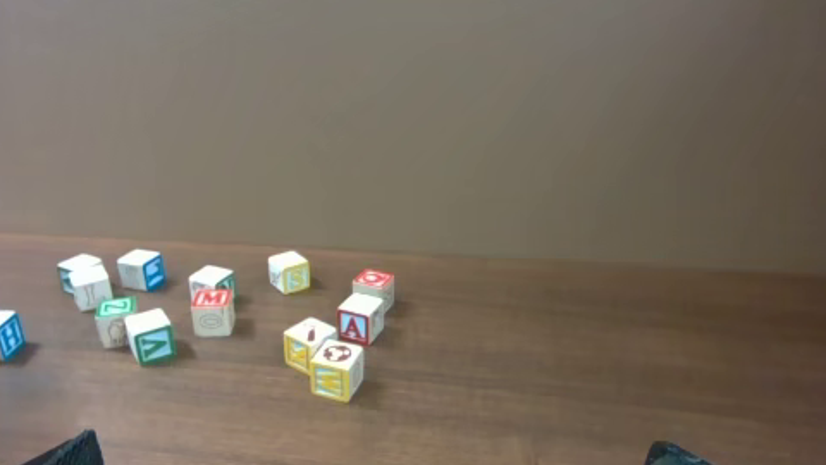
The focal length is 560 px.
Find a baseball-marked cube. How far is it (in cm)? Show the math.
Position in the image: (310, 333)
Edges: (288, 364), (319, 321)
Size in pixels = sqrt((319 - 288)**2 + (364 - 321)**2) = 53 px
Actual size ~ 4.1 cm
Distance = focal length * actual size / size in pixels = 560 * 4.1 / 53 = 43.3 cm
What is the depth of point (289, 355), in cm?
43.4
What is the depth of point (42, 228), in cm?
68.7
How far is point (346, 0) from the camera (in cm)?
53.9
